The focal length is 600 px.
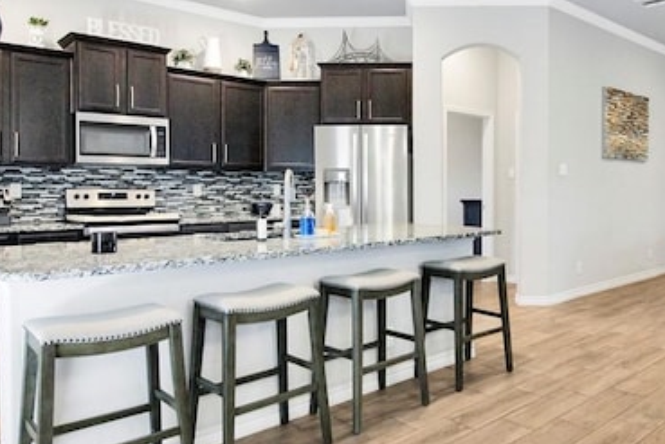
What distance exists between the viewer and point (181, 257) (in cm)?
241

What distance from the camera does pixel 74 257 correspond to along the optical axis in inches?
97.0

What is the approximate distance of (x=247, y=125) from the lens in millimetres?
5980

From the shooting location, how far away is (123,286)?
8.00 ft

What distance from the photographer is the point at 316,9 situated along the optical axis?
608cm

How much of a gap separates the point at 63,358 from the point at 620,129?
6.16 metres

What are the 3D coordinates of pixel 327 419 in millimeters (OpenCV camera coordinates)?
(-18, 862, 2588)

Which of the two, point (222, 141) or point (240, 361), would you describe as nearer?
point (240, 361)

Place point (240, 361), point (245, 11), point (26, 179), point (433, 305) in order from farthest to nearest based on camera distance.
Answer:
point (245, 11), point (26, 179), point (433, 305), point (240, 361)

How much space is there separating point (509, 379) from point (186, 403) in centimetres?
200

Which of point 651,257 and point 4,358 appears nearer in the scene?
point 4,358

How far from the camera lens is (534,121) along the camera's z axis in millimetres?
5567

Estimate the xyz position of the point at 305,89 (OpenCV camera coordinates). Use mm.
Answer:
(-243, -1291, 6051)

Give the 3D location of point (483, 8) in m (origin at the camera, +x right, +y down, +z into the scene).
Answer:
(1.41, -1.97, 5.56)

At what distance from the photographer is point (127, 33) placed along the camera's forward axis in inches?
222

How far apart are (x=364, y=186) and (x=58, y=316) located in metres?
3.75

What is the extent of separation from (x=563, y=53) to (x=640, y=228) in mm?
2555

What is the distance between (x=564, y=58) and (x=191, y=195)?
3.82 meters

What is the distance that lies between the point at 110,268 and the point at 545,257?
172 inches

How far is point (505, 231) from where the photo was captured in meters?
7.07

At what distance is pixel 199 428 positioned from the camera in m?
2.64

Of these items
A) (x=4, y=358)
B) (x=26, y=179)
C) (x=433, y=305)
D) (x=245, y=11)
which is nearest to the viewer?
(x=4, y=358)
